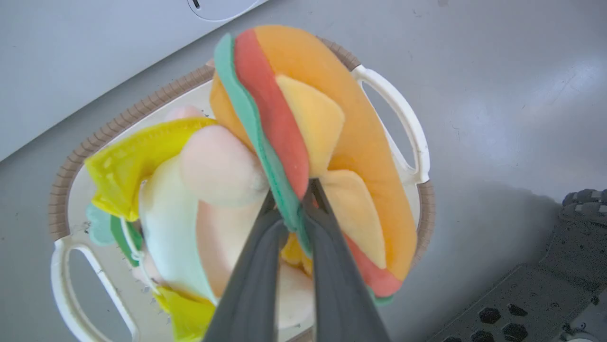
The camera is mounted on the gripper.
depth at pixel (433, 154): 36.0cm
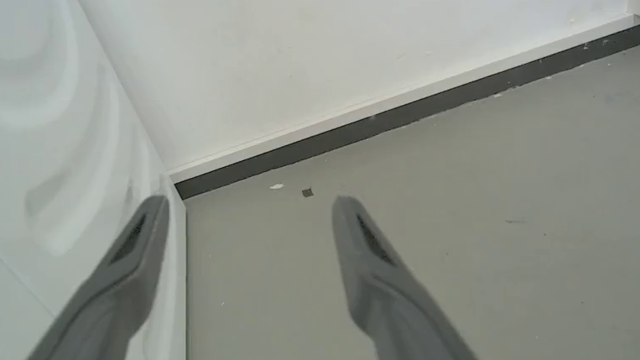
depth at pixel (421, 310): 8.3cm
